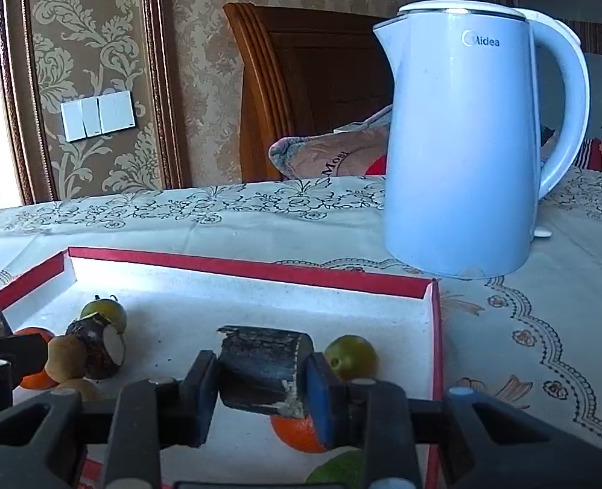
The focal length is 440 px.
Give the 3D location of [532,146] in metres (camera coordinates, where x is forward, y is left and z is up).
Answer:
(0.352, -0.205, 0.085)

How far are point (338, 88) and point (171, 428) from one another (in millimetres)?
1427

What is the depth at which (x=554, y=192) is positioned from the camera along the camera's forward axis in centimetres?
57.3

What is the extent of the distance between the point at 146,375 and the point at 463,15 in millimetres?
352

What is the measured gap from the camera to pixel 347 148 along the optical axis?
3.750 ft

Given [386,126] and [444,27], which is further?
[386,126]

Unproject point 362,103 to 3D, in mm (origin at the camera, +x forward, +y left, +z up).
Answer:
(1497, -217, 486)

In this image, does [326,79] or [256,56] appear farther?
[326,79]

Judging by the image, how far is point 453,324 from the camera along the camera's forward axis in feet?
1.013

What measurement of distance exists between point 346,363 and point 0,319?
6.77 inches

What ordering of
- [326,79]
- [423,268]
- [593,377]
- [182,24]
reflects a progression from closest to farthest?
[593,377]
[423,268]
[182,24]
[326,79]

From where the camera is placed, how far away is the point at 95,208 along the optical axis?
0.589 metres

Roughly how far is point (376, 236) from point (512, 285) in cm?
15.6

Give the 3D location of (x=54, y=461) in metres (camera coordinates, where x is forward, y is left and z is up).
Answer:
(0.059, 0.040, -0.036)

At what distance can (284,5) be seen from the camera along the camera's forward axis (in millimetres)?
1310

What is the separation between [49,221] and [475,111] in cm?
54.0

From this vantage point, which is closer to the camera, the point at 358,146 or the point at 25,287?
the point at 25,287

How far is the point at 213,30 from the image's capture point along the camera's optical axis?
114.7 centimetres

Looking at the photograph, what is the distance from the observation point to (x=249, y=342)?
14.3 cm

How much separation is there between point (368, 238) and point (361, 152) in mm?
713

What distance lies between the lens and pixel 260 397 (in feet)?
0.447

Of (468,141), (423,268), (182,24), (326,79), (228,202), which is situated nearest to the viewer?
(468,141)

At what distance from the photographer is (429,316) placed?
0.299 m
